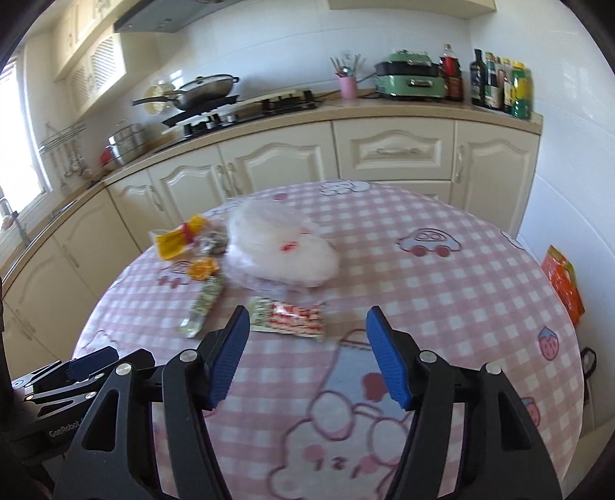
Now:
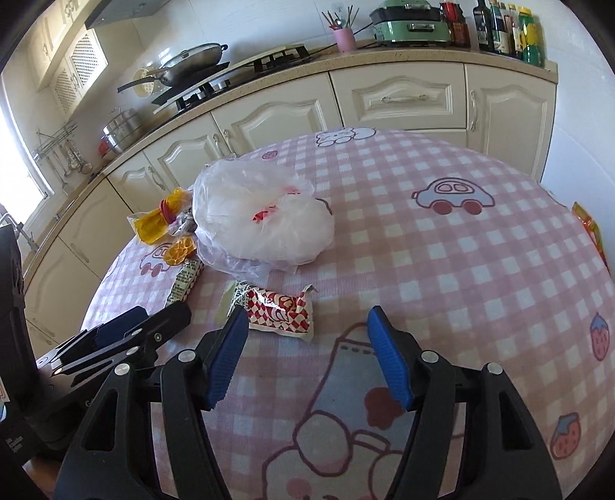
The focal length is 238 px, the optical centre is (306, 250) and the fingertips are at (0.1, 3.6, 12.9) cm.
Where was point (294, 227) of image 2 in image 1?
[310, 258]
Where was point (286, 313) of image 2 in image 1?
[303, 320]
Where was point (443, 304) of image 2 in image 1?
[416, 317]
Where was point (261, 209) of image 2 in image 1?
[284, 243]
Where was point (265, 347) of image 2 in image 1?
[284, 346]
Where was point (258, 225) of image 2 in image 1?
[284, 254]
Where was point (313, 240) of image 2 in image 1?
[324, 269]
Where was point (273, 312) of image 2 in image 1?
[291, 319]
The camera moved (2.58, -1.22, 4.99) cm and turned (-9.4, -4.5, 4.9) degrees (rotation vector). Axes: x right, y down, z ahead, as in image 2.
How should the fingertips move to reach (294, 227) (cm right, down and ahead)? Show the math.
Match in image 1: (310, 258)
Lens distortion: small
Without the rotation = (310, 258) rotated by (9.4, 4.5, -4.9) degrees = (328, 218)
Parallax in x = 328 - 294 = 34 px
Pixels from centre = 328 - 306 = 22 px
Depth = (focal length * move right - pixels from centre * move ahead) / parallax = (238 * 2.58 - 22 * 4.99) / 34 = (614.04 - 109.78) / 34 = 504.26 / 34 = 14.8 cm
Right of the camera = (x - centre x) * depth / focal length = (294 - 306) * 14.8 / 238 = -0.7 cm
Down from the camera = (y - centre y) * depth / focal length = (227 - 250) * 14.8 / 238 = -1.4 cm
Offset = (right, down, depth) - fingertips = (-0.7, -1.4, 14.8) - (0.1, 3.6, 12.9) = (-0.8, -5.0, 1.9) cm
Between the fingers? no
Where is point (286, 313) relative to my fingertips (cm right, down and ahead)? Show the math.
Match in image 1: (303, 320)
Lens distortion: small
Without the rotation = (303, 320) rotated by (9.4, 4.5, -4.9) degrees = (326, 279)
Parallax in x = 326 - 286 = 40 px
Pixels from centre = 326 - 306 = 20 px
Depth = (focal length * move right - pixels from centre * move ahead) / parallax = (238 * 2.58 - 20 * 4.99) / 40 = (614.04 - 99.8) / 40 = 514.24 / 40 = 12.9 cm
Right of the camera = (x - centre x) * depth / focal length = (286 - 306) * 12.9 / 238 = -1.1 cm
Down from the camera = (y - centre y) * depth / focal length = (313 - 250) * 12.9 / 238 = 3.4 cm
Offset = (right, down, depth) - fingertips = (-1.1, 3.4, 12.9) - (0.1, 3.6, 12.9) = (-1.2, -0.2, 0.0) cm
Between the fingers? yes
